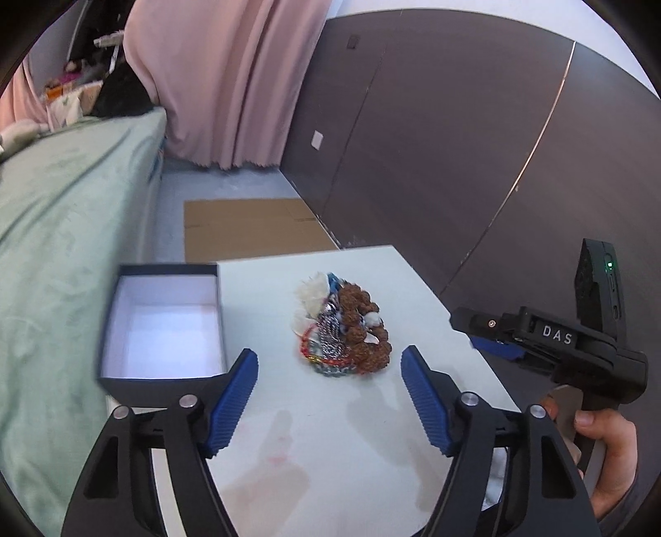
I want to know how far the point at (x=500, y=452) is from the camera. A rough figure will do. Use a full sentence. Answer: The point at (x=500, y=452) lies at roughly 206 millimetres from the camera.
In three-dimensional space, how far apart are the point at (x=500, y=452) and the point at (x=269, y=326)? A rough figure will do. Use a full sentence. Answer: The estimated distance from the point at (x=269, y=326) to the point at (x=500, y=452) is 321 millimetres.
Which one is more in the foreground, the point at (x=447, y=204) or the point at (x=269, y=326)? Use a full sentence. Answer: Comparing the point at (x=447, y=204) and the point at (x=269, y=326), the smaller distance from the camera belongs to the point at (x=269, y=326).
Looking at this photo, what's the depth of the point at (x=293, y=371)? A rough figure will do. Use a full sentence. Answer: The camera sees the point at (x=293, y=371) at a depth of 231 millimetres.
